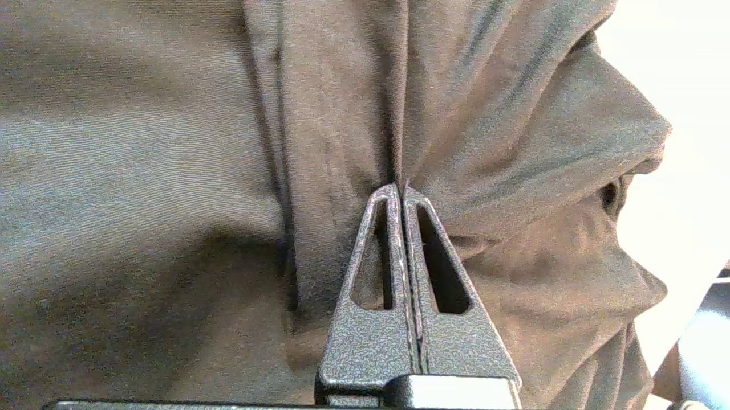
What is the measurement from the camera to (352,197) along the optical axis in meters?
0.121

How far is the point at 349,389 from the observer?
68mm

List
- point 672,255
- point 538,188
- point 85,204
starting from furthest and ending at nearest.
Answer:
1. point 672,255
2. point 538,188
3. point 85,204

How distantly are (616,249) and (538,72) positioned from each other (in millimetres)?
112

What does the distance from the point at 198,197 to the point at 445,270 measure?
6.9 centimetres

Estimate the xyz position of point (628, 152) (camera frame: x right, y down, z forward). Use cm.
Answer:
(11.9, -2.6, 16.5)

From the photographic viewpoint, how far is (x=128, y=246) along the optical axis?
92 mm

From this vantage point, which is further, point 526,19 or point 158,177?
point 526,19

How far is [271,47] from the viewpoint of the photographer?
0.112 m

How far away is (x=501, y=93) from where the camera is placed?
155 mm

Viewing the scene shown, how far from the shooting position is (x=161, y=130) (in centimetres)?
10.1

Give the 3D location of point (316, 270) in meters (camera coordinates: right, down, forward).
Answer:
(-0.015, 0.019, 0.113)

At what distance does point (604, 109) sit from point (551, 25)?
4.7cm

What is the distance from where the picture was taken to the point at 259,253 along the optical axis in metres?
0.111

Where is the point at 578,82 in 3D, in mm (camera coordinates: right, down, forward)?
(101, -60, 172)

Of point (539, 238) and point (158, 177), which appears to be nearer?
point (158, 177)

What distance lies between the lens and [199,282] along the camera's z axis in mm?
104

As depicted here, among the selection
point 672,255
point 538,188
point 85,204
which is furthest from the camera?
point 672,255

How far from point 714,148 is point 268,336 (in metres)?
0.386

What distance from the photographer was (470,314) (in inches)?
3.27

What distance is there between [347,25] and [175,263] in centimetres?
9.1

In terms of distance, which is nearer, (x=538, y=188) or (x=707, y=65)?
(x=538, y=188)

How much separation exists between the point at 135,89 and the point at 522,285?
161 millimetres
